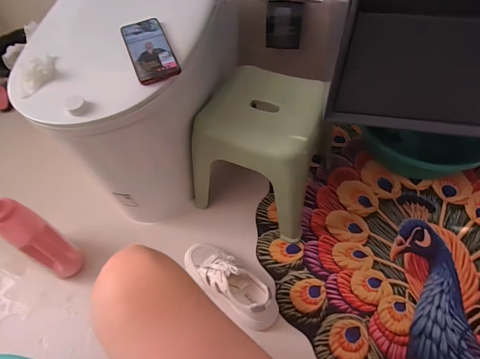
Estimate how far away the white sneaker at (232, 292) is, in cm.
70.3
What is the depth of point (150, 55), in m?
0.571
